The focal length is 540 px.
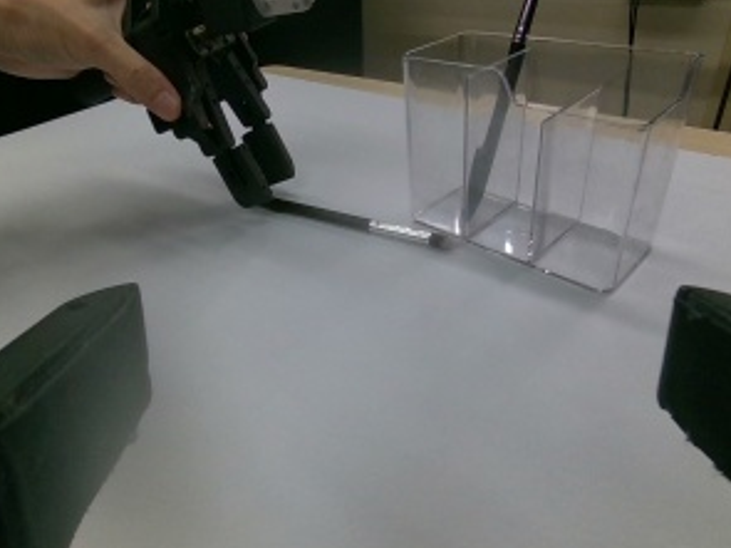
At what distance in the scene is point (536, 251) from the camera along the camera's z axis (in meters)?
0.28

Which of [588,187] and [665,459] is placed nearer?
[665,459]

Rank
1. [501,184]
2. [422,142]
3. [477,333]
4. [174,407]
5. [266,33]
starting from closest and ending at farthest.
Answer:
[174,407] < [477,333] < [501,184] < [422,142] < [266,33]

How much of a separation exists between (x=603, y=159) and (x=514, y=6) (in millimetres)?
1439

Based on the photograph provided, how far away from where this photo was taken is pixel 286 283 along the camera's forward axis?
29.4 cm

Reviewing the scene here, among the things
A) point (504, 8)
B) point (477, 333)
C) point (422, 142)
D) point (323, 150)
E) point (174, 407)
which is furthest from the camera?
point (504, 8)

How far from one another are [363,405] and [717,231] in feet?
0.74

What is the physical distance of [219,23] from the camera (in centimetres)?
28.9

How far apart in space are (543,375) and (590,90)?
15.0 centimetres

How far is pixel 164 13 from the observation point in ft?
0.92

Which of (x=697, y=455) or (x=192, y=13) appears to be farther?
(x=192, y=13)

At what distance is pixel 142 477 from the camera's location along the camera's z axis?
0.662 ft

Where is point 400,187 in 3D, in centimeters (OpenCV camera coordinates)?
(2.4, -6.1, 37.9)

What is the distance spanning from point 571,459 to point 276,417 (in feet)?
0.37

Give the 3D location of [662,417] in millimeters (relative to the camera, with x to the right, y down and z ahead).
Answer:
(111, 54, 204)

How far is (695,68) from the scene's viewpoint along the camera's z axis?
236mm

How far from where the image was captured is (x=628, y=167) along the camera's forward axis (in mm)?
225

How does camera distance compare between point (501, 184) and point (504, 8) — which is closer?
point (501, 184)

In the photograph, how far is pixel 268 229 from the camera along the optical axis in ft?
1.13

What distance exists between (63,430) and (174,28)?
0.28 meters

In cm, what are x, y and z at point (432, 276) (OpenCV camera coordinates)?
(3.5, 0.1, 28.9)

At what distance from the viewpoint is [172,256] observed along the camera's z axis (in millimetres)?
327

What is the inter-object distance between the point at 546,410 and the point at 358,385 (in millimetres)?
76
